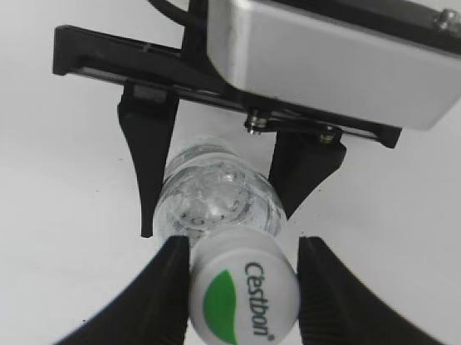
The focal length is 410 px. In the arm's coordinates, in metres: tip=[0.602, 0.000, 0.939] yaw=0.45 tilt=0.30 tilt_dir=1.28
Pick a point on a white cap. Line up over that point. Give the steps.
White cap: at (243, 292)
Spot straight below the gripper: (245, 269)
Gap right in the image ≈ -0.005 m
Gap up in the image ≈ 0.001 m
Image right, in the arm's axes = (cos(yaw), sin(yaw)) = (cos(0.45), sin(0.45)) = (0.900, 0.435)
Image up, in the arm's axes = (-sin(yaw), cos(yaw)) = (-0.435, 0.900)
Move = gap right × image right + gap up × image up = -0.005 × (0.900, 0.435) + 0.001 × (-0.435, 0.900) = (-0.005, -0.001) m
Target = tip + move = (0.602, 0.000) + (-0.005, -0.001) = (0.597, -0.001) m
Distance to move = √((-0.005)² + (-0.001)²) = 0.005 m
Lined up before moving (within 0.02 m)? 0.005 < 0.02, so yes
